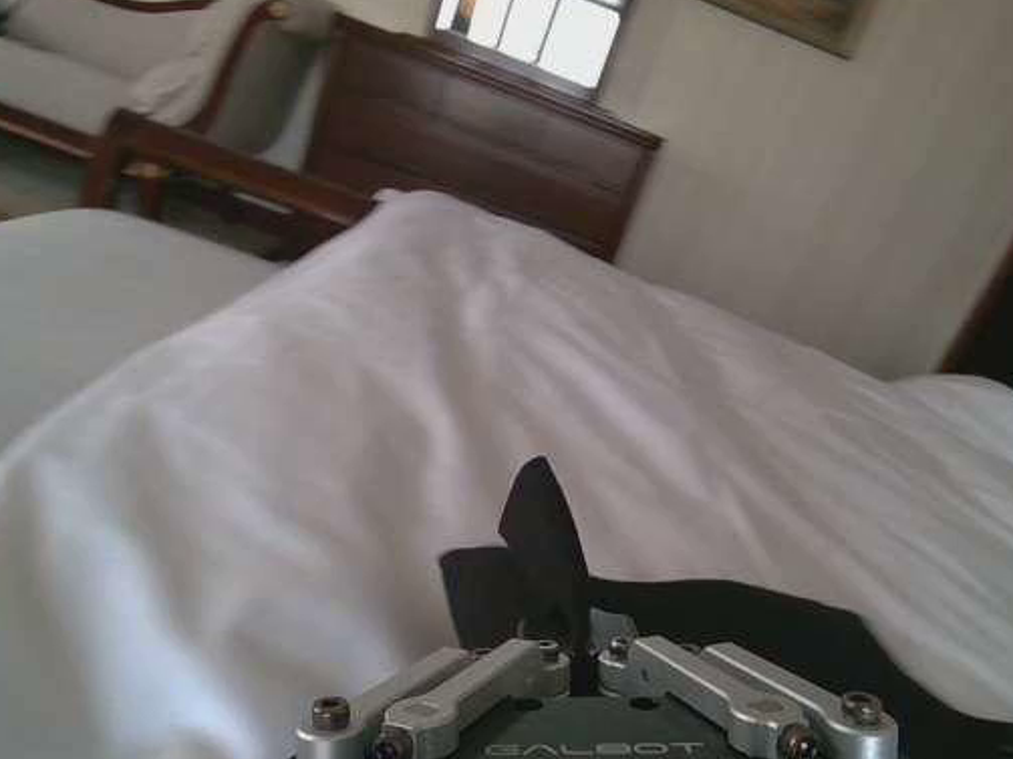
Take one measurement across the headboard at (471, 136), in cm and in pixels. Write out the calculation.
Actual size ≈ 111.1 cm
Opposite edges: (323, 98), (640, 181)
Apparent size = √((640 - 323)² + (181 - 98)²) = 328 px
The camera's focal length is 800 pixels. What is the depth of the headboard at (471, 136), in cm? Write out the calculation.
Distance from the camera = focal length × actual size / apparent size = 800 × 111.1 / 328 = 271.0 cm
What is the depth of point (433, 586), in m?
0.34
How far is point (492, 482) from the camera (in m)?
0.46
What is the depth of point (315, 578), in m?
0.32
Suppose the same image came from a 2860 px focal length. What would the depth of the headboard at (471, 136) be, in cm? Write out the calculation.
Distance from the camera = focal length × actual size / apparent size = 2860 × 111.1 / 328 = 968.7 cm
